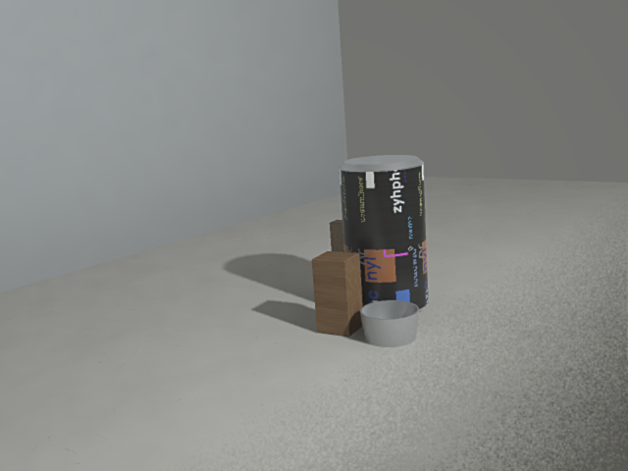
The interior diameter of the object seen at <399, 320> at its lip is 4.0 cm.
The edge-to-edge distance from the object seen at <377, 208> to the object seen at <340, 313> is 1.4 cm.
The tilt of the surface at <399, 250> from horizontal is 90 deg.
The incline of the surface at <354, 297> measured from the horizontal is 90 deg.
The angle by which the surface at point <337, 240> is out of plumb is 0 deg.
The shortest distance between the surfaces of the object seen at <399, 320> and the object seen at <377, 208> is 1.5 cm.
